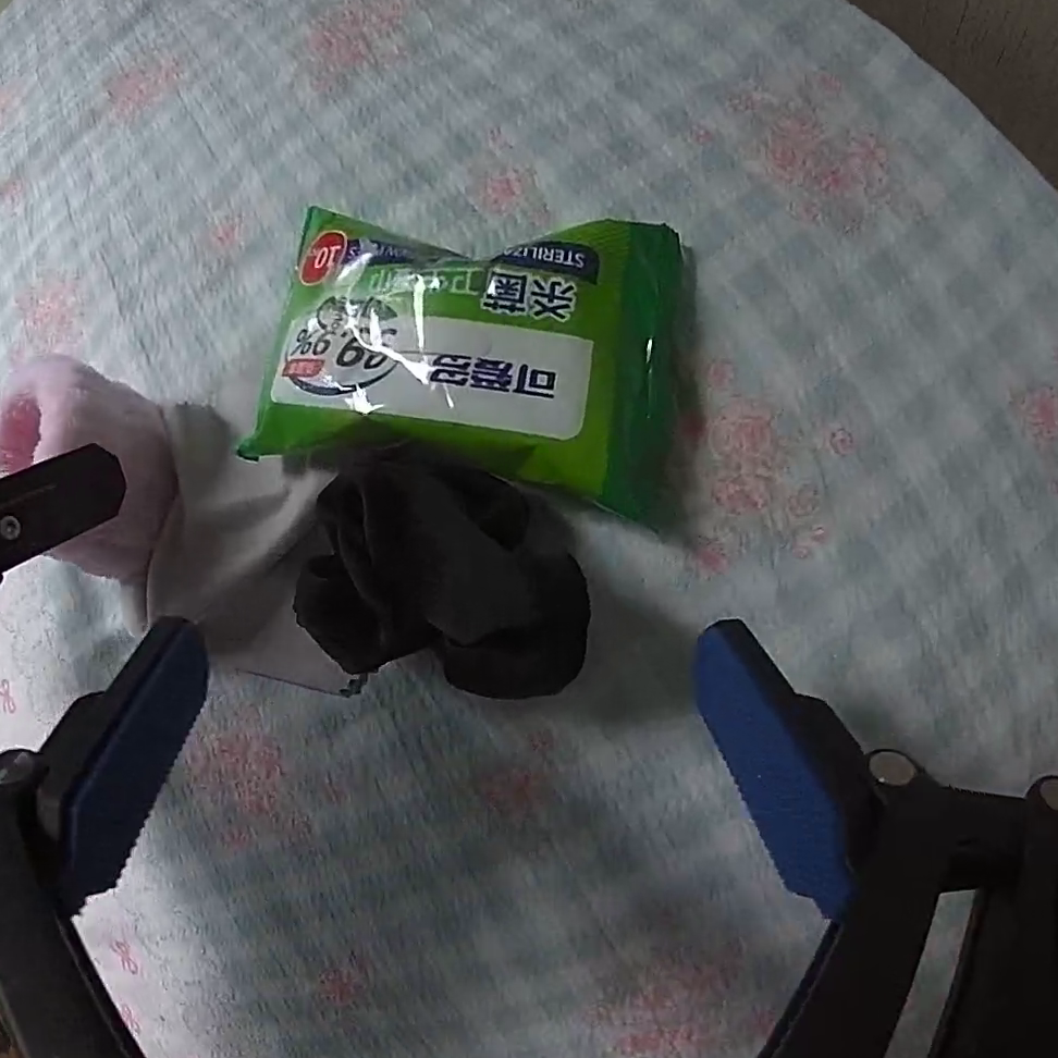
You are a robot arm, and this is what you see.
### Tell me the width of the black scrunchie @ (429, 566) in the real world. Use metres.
0.040 m.

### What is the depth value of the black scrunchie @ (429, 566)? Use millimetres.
133 mm.

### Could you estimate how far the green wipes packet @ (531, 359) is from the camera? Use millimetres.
145 mm.

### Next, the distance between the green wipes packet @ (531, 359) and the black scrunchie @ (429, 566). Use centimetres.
5.0 cm.

